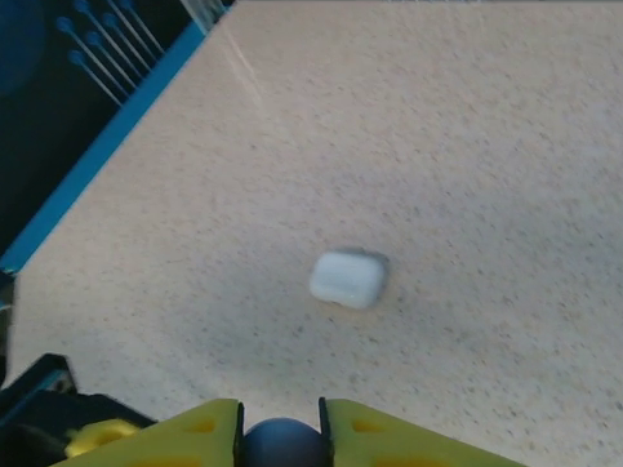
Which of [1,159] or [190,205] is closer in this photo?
[190,205]

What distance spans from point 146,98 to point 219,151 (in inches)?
8.75

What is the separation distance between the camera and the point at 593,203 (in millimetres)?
388

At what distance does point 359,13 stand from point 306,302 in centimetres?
38.8

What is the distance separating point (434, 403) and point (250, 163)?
0.319 m

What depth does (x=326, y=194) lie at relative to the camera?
19.25 inches

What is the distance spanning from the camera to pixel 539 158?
42.6cm

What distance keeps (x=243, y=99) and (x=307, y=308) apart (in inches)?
12.23

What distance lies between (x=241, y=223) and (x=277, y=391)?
181 mm

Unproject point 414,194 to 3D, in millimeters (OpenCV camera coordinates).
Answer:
(90, -34, 451)

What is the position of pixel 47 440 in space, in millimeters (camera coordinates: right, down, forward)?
(-93, 73, 170)

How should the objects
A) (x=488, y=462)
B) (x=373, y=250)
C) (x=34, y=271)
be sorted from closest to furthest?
1. (x=488, y=462)
2. (x=373, y=250)
3. (x=34, y=271)

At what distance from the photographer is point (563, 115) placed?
440 millimetres

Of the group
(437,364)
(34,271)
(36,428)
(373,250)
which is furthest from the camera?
(34,271)

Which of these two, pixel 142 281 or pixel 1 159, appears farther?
pixel 1 159

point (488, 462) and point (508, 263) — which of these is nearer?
point (488, 462)

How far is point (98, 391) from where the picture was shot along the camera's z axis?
46.2 centimetres

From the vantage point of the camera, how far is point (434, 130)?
48.2 cm

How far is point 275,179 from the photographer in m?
0.526

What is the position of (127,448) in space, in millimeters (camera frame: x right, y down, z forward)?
(-26, 30, 69)

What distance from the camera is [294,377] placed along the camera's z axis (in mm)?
399

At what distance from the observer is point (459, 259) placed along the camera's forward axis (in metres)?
0.402

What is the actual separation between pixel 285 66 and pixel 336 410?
594 mm
